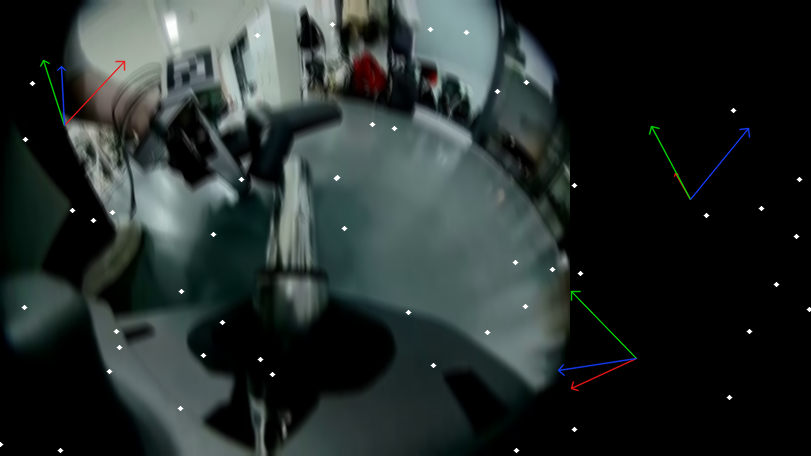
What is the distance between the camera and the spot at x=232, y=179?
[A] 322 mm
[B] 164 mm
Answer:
B
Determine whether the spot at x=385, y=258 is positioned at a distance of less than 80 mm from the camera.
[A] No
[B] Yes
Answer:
A
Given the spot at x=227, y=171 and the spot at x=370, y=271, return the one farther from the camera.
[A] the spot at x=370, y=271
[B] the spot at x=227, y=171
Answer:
B
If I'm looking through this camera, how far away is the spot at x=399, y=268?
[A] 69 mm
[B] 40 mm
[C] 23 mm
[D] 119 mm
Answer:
D
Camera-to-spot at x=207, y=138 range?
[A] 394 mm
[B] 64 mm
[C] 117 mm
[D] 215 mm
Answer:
C
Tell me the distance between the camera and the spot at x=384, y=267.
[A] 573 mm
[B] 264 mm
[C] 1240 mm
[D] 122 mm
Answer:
D
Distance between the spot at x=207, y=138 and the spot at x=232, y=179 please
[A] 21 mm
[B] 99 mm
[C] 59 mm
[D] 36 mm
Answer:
C
